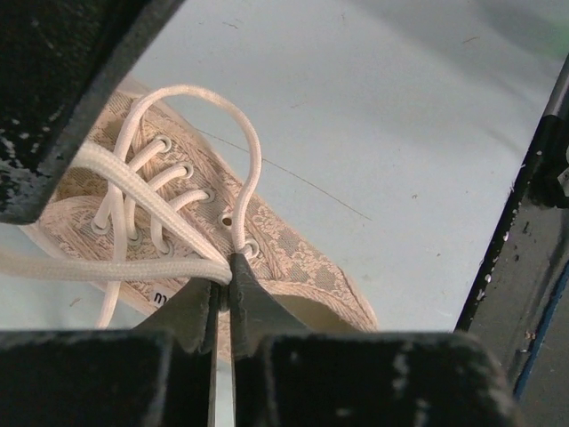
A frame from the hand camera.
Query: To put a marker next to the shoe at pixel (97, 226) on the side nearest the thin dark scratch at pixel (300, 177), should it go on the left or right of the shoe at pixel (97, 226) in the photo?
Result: right
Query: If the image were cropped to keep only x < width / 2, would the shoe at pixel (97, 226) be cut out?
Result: no
